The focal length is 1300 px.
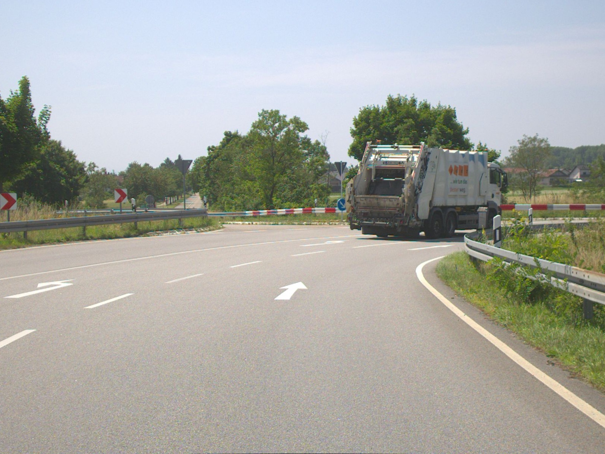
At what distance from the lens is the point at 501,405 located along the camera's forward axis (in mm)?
9823

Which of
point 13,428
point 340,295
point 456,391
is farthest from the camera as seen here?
point 340,295

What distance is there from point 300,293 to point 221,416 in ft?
40.1

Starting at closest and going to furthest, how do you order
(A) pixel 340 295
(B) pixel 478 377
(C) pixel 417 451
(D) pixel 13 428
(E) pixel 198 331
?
(C) pixel 417 451 → (D) pixel 13 428 → (B) pixel 478 377 → (E) pixel 198 331 → (A) pixel 340 295

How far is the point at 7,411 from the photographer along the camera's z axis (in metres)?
9.24

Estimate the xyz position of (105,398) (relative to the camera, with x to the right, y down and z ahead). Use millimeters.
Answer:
(-1503, 1296, 9875)

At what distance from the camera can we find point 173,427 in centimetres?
868

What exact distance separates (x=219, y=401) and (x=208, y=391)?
61 centimetres

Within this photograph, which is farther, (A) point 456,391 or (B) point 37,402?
(A) point 456,391

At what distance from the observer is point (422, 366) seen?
39.9 ft

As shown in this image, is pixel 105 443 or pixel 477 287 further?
pixel 477 287

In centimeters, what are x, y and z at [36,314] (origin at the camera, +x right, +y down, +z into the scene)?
(-354, 115, 1721)

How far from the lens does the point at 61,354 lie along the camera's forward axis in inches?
500

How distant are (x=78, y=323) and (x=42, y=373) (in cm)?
457

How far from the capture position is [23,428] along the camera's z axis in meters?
8.60

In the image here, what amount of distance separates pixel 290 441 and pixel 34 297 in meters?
12.4

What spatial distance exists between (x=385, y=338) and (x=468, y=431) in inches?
225

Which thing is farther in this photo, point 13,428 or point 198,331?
point 198,331

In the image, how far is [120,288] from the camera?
22.4 meters

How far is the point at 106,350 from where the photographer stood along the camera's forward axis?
13024 mm

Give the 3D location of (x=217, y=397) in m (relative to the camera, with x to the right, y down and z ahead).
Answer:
(-0.66, 1.31, 10.07)

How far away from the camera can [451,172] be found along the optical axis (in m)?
49.4

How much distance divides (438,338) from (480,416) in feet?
16.4
